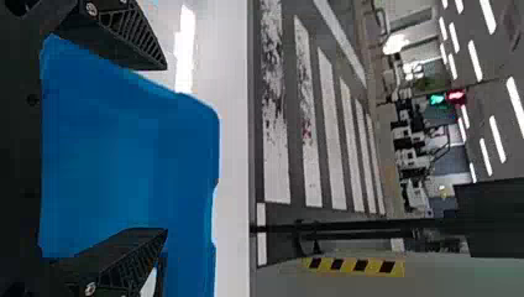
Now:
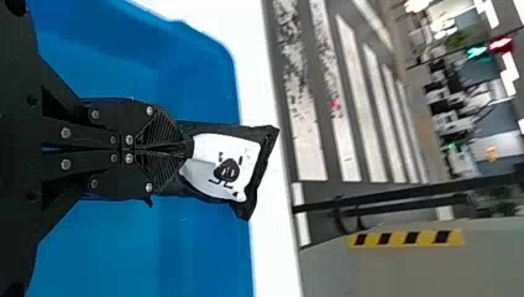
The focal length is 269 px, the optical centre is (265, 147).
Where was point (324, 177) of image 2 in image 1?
[288, 200]
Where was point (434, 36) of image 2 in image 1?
[404, 77]
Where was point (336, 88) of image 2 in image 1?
[309, 116]
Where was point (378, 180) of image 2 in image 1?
[339, 207]
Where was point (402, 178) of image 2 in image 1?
[361, 207]
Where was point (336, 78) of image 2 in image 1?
[311, 107]
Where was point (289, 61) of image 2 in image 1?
[269, 87]
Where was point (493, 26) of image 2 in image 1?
[454, 77]
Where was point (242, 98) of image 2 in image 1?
[221, 142]
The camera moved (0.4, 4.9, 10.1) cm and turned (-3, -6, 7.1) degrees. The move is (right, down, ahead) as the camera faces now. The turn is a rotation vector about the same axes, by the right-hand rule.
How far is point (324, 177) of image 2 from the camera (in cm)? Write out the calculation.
In image 1: (288, 200)
Lens distortion: small
Corrected for the turn = (288, 200) rotated by (3, 6, -7.1) degrees = (322, 181)
Parallax in y = 181 - 177 = 4 px, too small to triangulate
Depth: about 219.0 cm
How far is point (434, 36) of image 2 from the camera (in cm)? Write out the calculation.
In image 1: (404, 77)
Lens distortion: small
Corrected for the turn = (404, 77) rotated by (3, 6, -7.1) degrees = (433, 37)
Parallax in x = 433 - 434 = -1 px, too small to triangulate
Depth: about 648.0 cm
